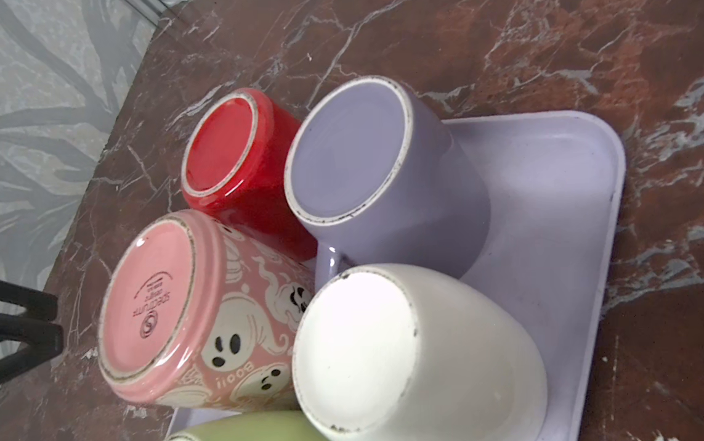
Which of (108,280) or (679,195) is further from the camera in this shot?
(108,280)

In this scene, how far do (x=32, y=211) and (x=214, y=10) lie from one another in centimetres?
38.9

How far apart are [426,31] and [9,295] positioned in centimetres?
32.0

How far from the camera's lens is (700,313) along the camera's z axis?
16.5 centimetres

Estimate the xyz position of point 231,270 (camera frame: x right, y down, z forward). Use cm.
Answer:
(-5.2, 2.1, 18.4)

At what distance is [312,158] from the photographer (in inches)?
8.38

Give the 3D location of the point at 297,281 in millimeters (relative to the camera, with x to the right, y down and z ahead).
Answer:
(-29, 31, 221)

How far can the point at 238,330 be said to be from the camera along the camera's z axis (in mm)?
180

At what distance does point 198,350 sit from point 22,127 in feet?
2.140

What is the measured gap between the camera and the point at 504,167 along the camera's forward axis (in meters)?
0.244

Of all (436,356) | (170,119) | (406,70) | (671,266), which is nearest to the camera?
(436,356)

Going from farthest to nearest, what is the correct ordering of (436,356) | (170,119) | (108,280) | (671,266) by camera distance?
(170,119) > (108,280) > (671,266) > (436,356)

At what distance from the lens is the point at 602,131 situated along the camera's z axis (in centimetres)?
20.7

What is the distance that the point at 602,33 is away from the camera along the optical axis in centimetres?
24.4

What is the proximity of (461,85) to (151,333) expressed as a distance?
0.774 feet

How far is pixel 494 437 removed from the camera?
13.9cm

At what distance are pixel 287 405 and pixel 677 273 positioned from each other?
0.194 m

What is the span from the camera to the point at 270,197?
0.855ft

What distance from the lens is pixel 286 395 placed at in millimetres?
205

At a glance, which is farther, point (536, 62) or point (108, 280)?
point (108, 280)

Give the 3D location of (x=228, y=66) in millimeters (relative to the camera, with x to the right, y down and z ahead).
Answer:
(-140, -162, 510)

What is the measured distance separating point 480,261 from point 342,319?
117 millimetres

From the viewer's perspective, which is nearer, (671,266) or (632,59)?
(671,266)
